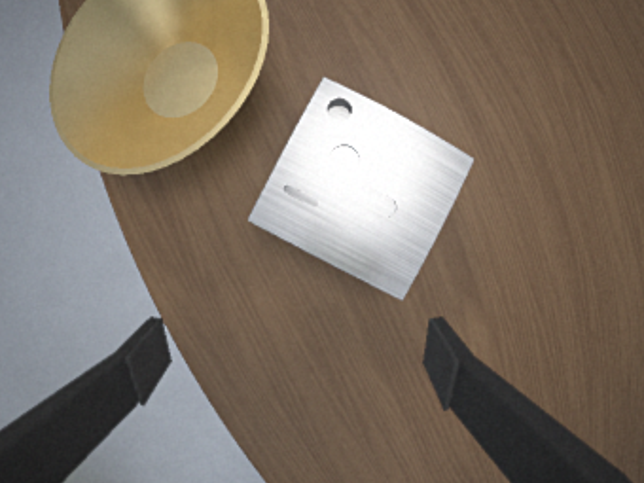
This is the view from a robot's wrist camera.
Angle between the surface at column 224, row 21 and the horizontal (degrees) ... 53
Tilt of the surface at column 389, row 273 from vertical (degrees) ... 90
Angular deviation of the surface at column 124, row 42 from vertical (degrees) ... 38
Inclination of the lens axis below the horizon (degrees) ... 84
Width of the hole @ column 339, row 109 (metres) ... 0.015
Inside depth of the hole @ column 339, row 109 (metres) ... 0.017
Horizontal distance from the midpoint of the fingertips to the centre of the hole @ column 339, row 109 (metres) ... 0.108
